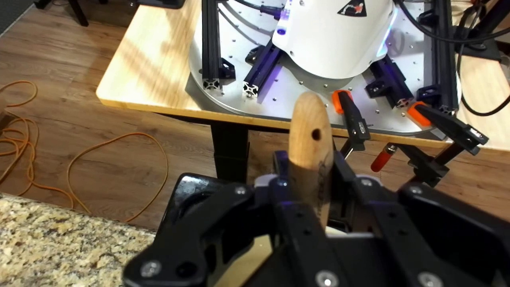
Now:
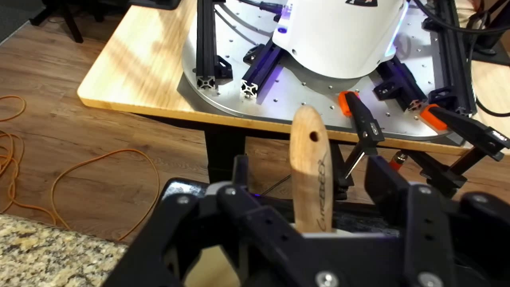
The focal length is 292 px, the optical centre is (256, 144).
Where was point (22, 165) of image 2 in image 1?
[38, 148]
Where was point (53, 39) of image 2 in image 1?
[58, 22]
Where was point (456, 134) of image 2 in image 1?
[439, 130]
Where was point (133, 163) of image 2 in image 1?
[142, 146]
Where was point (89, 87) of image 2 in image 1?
[106, 89]
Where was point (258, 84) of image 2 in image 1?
[258, 85]
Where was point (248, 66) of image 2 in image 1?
[249, 66]
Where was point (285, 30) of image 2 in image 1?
[284, 32]
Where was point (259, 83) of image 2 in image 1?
[260, 84]
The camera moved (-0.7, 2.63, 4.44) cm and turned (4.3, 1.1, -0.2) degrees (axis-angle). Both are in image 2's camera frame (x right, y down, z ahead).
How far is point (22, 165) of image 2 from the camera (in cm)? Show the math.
In image 1: (38, 148)
Lens distortion: small
With the camera's turn undone = (38, 148) rotated by (-4.3, -1.1, 0.2) degrees = (28, 169)
Shift in x = 28 - 22 = 6 px, too small to triangulate
Depth ≈ 126.5 cm
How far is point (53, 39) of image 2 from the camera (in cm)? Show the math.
In image 1: (58, 22)
Lens distortion: small
With the camera's turn undone = (58, 22) rotated by (-4.3, -1.1, 0.2) degrees = (56, 45)
Shift in y = 45 - 39 = 6 px, too small to triangulate
Depth ≈ 174.5 cm
